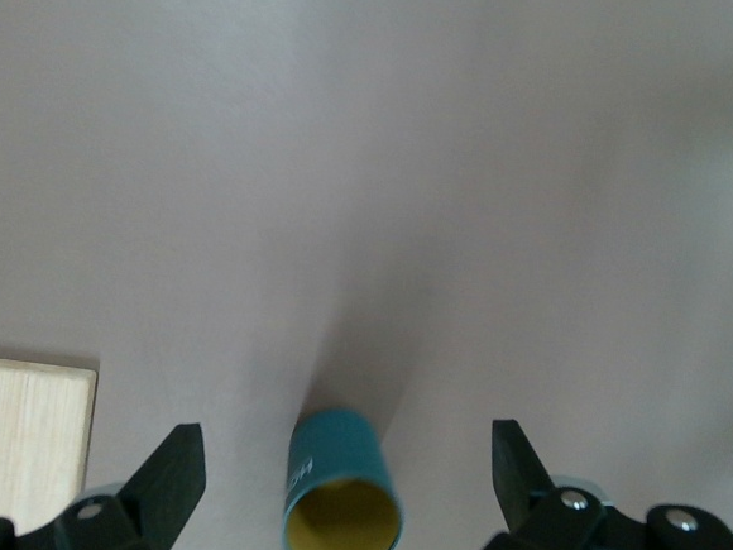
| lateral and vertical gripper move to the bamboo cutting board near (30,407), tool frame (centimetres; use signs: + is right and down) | (-23.8, 7.2) |
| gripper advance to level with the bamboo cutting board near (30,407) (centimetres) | 17.7 |
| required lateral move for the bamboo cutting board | left |
